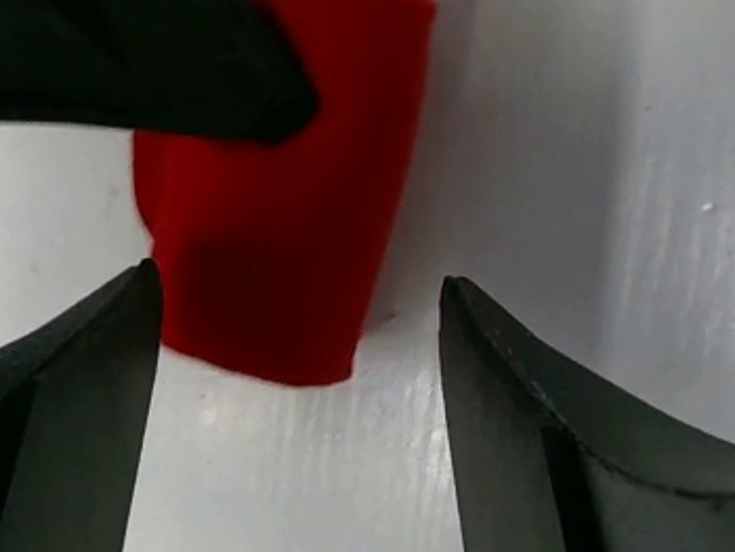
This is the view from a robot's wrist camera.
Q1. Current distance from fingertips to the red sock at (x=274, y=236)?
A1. 0.5 inches

